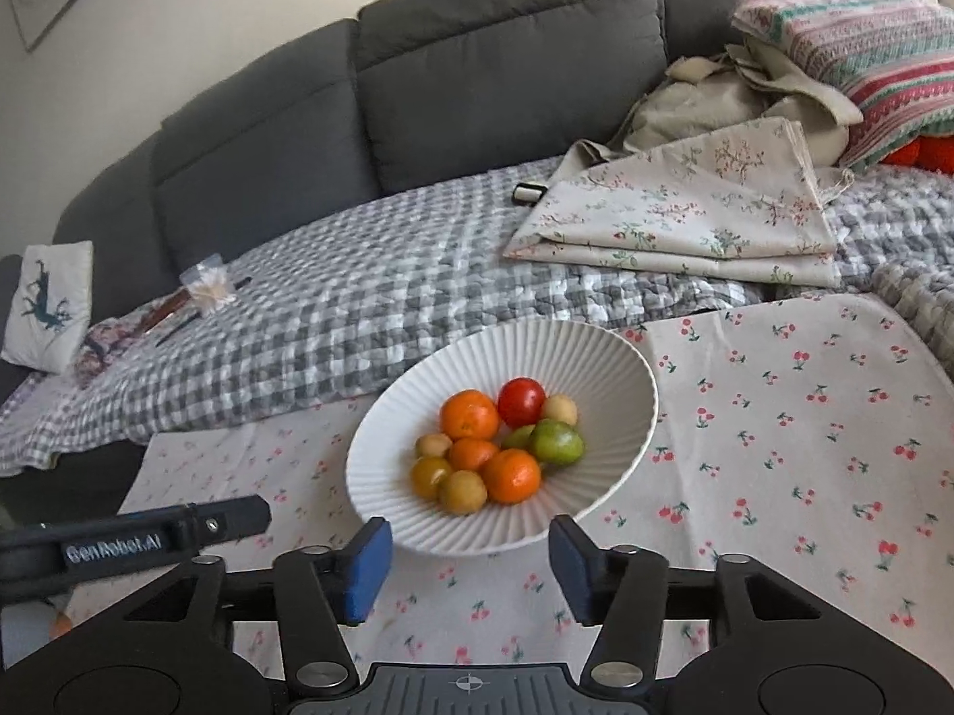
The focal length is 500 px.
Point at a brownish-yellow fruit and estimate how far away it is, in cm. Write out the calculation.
Location: (464, 495)
Edges: (439, 492), (487, 492)
Apparent size = 487 - 439 = 48 px
Actual size ≈ 2.9 cm
Distance = focal length × actual size / apparent size = 500 × 2.9 / 48 = 30.2 cm
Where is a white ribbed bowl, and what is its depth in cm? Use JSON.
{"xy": [584, 362], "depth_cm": 36.1}
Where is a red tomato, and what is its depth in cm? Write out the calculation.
Location: (520, 401)
Edges: (497, 409), (545, 395)
Apparent size = √((545 - 497)² + (409 - 395)²) = 50 px
Actual size ≈ 3.5 cm
Distance = focal length × actual size / apparent size = 500 × 3.5 / 50 = 35.0 cm
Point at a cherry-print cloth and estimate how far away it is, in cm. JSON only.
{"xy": [816, 444], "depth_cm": 25.7}
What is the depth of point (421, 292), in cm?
48.2
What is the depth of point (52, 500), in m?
0.794
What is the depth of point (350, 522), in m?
0.357
